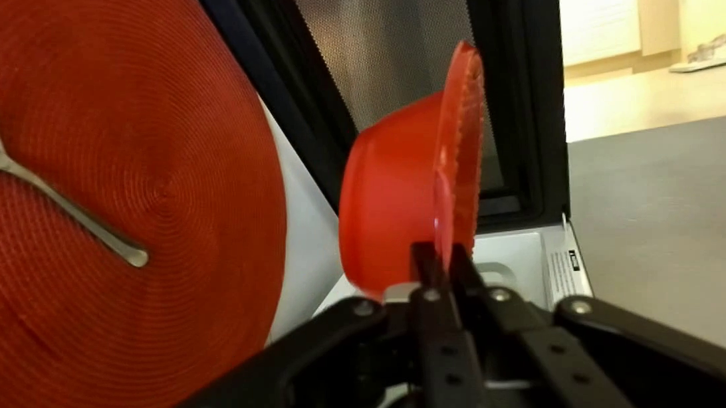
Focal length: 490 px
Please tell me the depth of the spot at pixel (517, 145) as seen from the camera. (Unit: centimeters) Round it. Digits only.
55
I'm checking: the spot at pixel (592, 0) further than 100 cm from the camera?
Yes
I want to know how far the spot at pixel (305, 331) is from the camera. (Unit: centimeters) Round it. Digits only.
11
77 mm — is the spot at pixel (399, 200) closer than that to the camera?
No
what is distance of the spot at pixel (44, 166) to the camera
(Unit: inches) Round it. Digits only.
11
